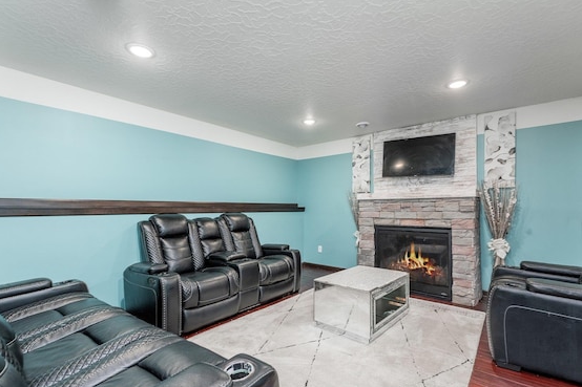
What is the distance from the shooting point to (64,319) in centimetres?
165

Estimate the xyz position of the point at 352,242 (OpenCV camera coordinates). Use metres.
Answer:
(1.04, 0.84, 4.59)

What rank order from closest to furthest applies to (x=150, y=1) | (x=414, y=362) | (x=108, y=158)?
(x=150, y=1) → (x=414, y=362) → (x=108, y=158)

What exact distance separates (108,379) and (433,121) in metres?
4.17

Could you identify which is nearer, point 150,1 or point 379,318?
point 150,1

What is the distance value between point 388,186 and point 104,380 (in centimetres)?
391

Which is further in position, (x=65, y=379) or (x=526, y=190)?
(x=526, y=190)

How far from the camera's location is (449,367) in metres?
1.91

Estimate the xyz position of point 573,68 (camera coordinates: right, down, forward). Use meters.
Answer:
(2.38, -1.05, 2.31)

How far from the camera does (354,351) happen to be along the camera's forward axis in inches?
83.8

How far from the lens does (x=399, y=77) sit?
2.49 meters

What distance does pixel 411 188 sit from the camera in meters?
3.96

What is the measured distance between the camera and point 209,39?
6.47ft

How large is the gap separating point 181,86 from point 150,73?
30 centimetres

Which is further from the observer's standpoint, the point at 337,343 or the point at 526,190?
the point at 526,190

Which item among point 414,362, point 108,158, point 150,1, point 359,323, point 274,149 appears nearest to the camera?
point 150,1

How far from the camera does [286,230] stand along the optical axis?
4964 mm

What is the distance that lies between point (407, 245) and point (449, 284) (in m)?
0.68

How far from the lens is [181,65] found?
233 cm

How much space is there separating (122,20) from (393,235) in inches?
144

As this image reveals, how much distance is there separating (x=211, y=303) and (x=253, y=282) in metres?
0.52

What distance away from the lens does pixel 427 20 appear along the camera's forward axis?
5.70ft

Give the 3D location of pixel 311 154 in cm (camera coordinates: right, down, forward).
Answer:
(40, -72, 525)
